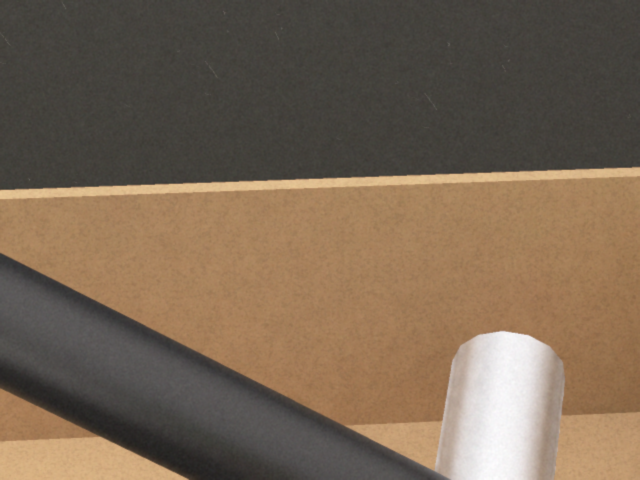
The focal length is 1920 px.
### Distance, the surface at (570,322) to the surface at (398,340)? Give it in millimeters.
about 45 mm

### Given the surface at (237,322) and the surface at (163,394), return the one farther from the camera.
the surface at (237,322)

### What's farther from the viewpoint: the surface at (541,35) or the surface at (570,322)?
the surface at (541,35)

